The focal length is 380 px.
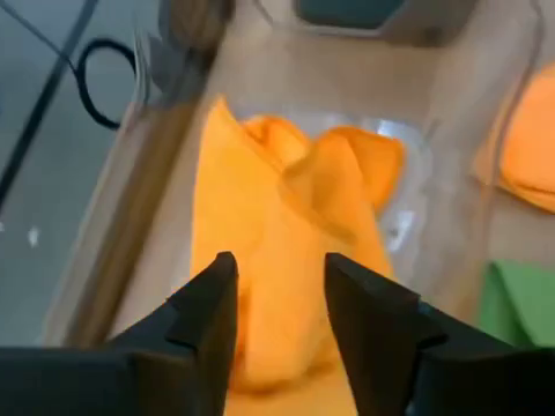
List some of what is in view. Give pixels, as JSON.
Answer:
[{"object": "orange towel", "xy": [279, 231]}]

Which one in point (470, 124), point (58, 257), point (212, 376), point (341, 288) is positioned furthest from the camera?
point (58, 257)

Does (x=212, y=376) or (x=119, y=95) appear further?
(x=119, y=95)

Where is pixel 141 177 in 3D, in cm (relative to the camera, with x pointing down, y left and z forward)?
(-2.1, 9.2, 24.6)

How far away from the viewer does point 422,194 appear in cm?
22.2

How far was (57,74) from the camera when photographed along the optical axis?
148.1 cm

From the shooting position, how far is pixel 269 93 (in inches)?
10.20

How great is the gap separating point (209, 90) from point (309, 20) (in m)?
0.087

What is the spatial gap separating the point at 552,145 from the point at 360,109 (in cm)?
10.4

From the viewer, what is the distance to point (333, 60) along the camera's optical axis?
0.843 feet

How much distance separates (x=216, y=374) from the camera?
0.073 meters

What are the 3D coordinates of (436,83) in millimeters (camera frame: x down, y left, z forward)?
(-77, -98, 239)

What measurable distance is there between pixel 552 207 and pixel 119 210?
0.248 m

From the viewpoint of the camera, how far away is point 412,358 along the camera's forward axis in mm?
63

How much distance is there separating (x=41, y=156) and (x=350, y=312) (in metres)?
1.620

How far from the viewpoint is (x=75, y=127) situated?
1392 mm

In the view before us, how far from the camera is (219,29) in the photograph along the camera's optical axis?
27.9 centimetres

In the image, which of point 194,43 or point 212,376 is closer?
point 212,376
